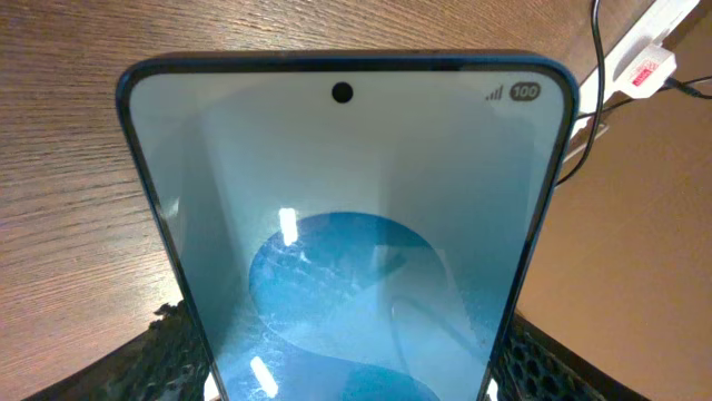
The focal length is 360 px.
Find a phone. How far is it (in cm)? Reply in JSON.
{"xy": [347, 170], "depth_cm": 6.4}
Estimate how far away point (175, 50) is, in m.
0.107
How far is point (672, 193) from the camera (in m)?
0.641
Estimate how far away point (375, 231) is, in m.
0.070
